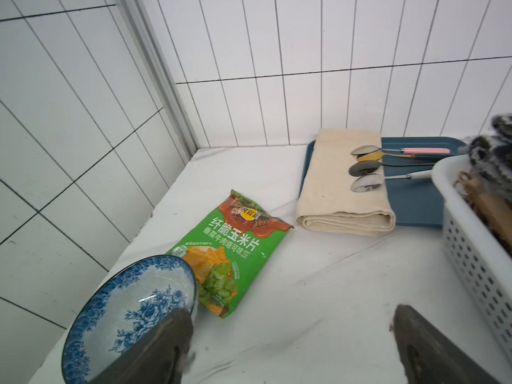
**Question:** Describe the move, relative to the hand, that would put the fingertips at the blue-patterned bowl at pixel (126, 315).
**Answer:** The hand-frame displacement from the fingertips to the blue-patterned bowl at pixel (126, 315) is 6.9 inches left, 5.6 inches down and 3.8 inches forward.

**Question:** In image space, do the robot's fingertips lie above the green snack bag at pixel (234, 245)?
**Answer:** No.

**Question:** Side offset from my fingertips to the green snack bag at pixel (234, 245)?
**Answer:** Lining my fingers up with the green snack bag at pixel (234, 245) takes a sideways move of 2.5 inches left.

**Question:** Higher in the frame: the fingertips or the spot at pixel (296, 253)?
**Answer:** The spot at pixel (296, 253) is higher in the frame.

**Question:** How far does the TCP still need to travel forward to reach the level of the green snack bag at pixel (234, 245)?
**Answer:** Depth-wise, along the approach, the green snack bag at pixel (234, 245) lies in front of the fingers by 6.8 inches.

